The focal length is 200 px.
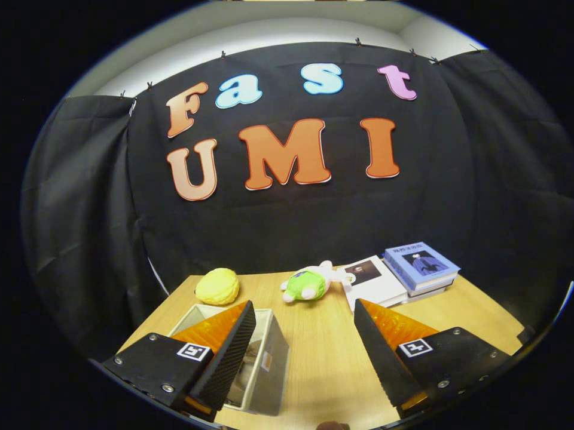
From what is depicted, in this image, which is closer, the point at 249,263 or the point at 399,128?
the point at 399,128

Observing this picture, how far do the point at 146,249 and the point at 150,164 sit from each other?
0.553 meters

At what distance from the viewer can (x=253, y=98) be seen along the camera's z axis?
28.82 inches

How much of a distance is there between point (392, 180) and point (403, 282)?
50.8 cm

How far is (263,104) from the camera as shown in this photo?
2.407 feet

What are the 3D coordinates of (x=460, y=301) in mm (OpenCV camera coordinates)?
(503, 288, 344)

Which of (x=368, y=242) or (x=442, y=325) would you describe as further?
(x=368, y=242)

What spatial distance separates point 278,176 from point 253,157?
145 millimetres

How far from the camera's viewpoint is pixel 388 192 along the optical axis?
2.524ft

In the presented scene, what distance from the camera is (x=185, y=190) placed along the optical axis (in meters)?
0.864

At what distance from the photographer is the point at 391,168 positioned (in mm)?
744

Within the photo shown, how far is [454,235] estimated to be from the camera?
744mm

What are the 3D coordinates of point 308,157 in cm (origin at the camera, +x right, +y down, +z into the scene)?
(8.6, -26.9, 76.9)

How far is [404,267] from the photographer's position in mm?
482

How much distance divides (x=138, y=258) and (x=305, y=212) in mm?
981

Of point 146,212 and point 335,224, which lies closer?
point 335,224

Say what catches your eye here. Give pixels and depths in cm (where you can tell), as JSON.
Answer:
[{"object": "small plush toy", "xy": [311, 282], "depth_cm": 51.6}, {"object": "storage box", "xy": [265, 364], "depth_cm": 22.2}, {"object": "white book", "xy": [373, 283], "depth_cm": 51.6}, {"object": "light wooden worktop", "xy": [322, 352], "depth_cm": 34.4}, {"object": "black cloth wall", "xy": [95, 227]}]

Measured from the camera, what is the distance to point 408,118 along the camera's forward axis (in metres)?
0.674
